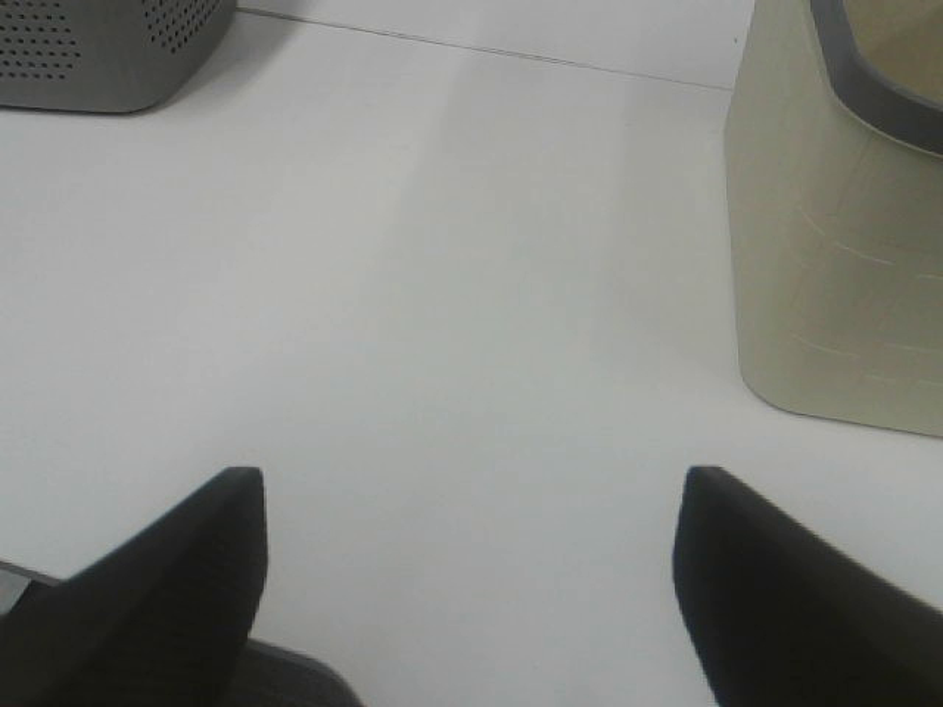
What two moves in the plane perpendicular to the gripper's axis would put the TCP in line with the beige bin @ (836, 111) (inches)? right by 4.9 / up by 2.0
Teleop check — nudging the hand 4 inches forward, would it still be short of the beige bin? Yep.
